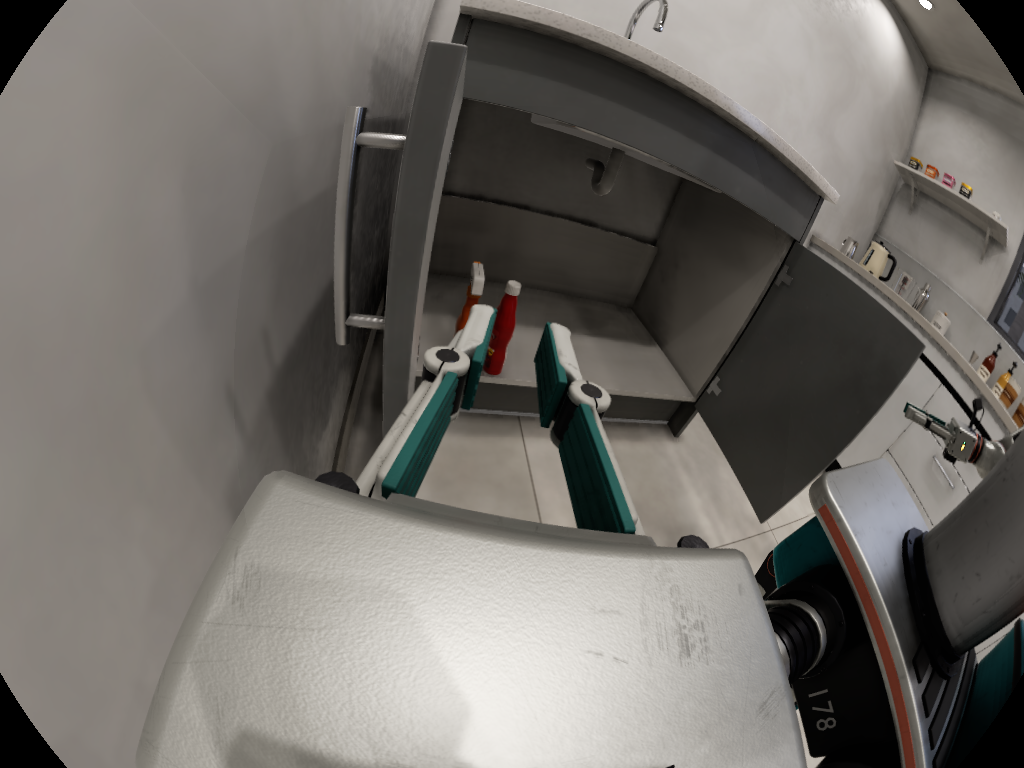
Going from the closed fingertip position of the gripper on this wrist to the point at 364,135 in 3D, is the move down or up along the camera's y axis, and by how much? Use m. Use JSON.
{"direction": "up", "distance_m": 0.124}

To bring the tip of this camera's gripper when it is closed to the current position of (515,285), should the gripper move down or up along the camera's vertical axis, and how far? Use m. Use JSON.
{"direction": "up", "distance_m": 0.188}

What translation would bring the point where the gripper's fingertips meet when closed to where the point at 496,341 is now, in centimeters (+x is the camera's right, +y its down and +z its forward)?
(-3.6, -7.7, 60.5)

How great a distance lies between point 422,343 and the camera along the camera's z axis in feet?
2.834

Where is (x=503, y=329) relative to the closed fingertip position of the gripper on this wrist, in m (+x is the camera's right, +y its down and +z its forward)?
(-0.020, -0.100, 0.581)

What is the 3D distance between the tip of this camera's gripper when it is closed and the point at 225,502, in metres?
0.266

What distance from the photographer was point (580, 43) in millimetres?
360

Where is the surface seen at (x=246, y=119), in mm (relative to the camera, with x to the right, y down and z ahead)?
(-191, -190, 152)

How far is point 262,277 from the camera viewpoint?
26.0 centimetres

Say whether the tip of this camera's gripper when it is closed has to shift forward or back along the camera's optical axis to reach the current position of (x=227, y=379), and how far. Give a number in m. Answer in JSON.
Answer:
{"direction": "forward", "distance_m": 0.048}

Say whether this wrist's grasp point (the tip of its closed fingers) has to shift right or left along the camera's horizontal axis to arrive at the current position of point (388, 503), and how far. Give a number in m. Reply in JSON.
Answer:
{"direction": "left", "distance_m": 0.021}

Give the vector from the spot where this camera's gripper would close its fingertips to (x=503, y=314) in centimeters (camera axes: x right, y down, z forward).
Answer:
(-2.0, -13.1, 57.1)

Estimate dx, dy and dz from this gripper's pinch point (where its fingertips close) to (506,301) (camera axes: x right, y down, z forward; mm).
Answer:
(-13, -158, 563)

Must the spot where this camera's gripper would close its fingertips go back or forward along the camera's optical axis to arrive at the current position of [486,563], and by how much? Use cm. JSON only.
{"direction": "back", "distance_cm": 12.5}

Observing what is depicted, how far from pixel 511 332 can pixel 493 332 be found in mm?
40

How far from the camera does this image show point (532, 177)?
102.0cm

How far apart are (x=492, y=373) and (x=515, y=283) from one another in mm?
222

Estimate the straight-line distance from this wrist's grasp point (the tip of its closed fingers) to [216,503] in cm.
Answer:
25.8

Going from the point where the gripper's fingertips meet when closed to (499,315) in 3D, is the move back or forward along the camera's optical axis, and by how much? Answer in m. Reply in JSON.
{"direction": "forward", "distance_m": 0.578}

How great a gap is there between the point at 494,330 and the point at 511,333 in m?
0.038
